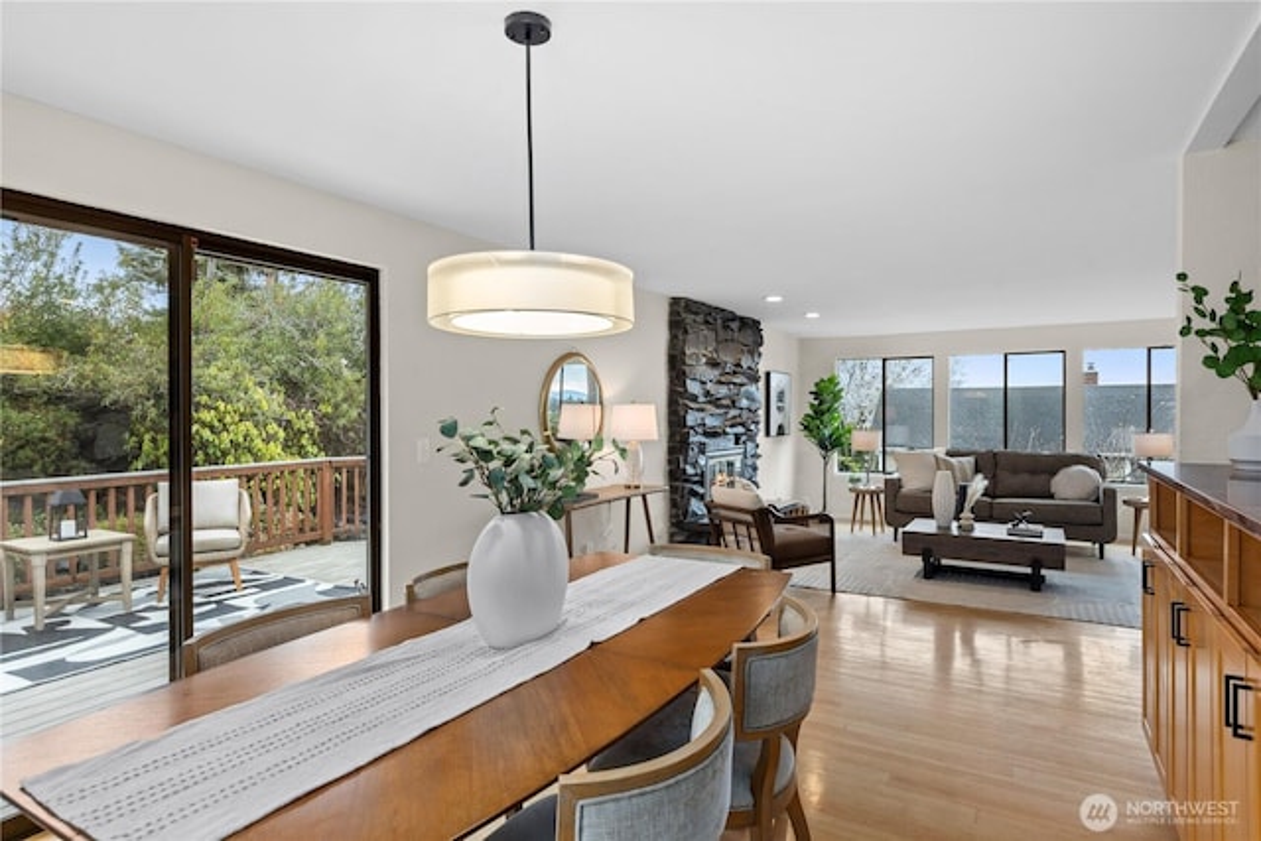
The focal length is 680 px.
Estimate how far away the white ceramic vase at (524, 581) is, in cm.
169.4
